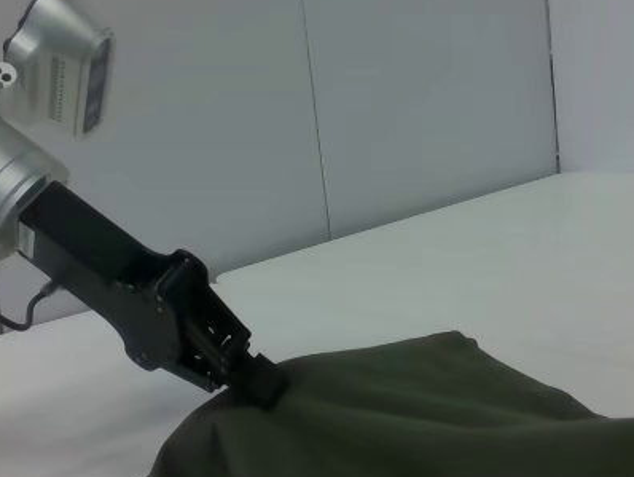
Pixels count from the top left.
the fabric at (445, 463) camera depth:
43 cm
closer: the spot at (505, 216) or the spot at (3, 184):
the spot at (3, 184)
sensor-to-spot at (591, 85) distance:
125 cm
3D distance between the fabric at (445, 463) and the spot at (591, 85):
92 cm
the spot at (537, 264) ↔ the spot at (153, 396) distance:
39 cm
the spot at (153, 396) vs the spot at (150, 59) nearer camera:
the spot at (153, 396)
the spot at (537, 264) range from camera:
87 cm
